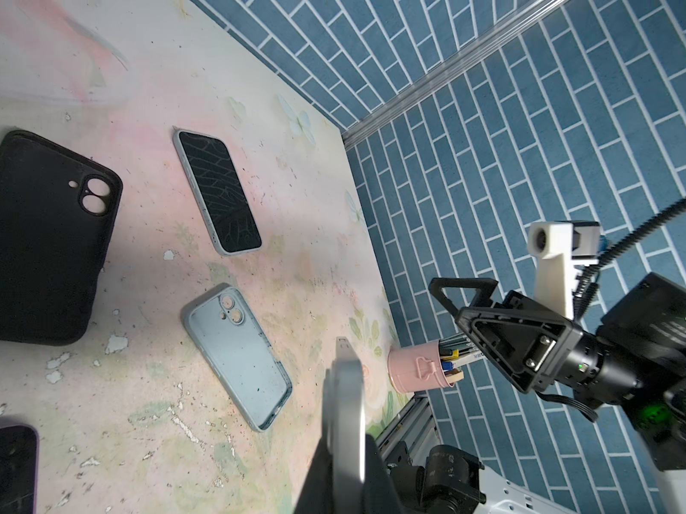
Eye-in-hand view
Query: Figure out whether the surface at [585, 279] or the surface at [496, 396] is nearer the camera.
Result: surface at [585, 279]
Query: Figure out whether the surface at [655, 371] or the surface at [122, 34] is nearer the camera.
Result: surface at [655, 371]
Query: Figure out whether the surface at [571, 216] or the surface at [434, 319] is nearer the camera.
Result: surface at [571, 216]
Query: What distance separates the surface at [408, 228] from the camera (m)?
Result: 0.798
